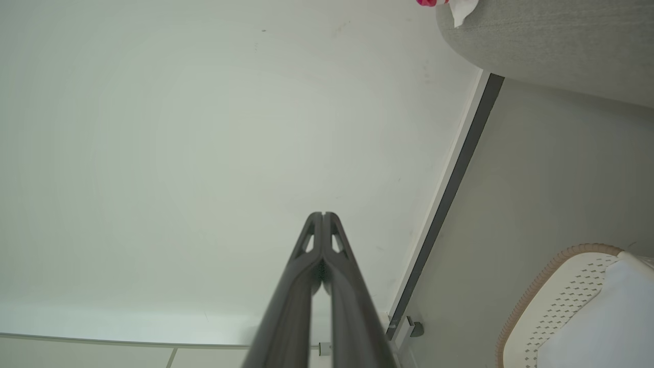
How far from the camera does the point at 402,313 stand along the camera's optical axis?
1.102 meters

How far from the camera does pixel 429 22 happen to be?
0.545m

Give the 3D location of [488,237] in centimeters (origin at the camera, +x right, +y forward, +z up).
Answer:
(42.8, 65.2, -8.7)

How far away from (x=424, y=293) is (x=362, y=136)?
2.148 ft

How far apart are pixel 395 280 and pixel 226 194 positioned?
0.717 meters

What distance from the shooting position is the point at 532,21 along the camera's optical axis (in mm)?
197

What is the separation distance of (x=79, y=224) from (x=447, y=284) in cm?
119.1

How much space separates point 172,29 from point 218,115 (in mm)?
193

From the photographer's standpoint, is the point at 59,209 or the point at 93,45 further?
the point at 59,209

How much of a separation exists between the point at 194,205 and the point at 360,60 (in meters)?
0.613

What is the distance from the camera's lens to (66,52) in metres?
0.518

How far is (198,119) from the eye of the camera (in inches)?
24.60

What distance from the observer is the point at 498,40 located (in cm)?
25.0

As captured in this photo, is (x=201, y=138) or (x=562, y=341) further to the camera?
(x=201, y=138)

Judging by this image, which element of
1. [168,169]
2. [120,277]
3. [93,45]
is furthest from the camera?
[120,277]

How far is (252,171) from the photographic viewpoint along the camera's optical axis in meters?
0.711

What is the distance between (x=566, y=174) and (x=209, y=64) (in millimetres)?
777

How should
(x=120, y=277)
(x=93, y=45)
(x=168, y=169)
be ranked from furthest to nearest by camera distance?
(x=120, y=277)
(x=168, y=169)
(x=93, y=45)

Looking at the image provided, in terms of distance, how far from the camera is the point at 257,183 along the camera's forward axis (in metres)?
0.732

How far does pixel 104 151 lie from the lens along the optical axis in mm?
645

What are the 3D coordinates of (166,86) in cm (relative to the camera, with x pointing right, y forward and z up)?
(-37.5, 57.8, 27.8)

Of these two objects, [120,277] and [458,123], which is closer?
[458,123]

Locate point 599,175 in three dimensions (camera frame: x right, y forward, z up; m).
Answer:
(0.468, 0.405, 0.049)
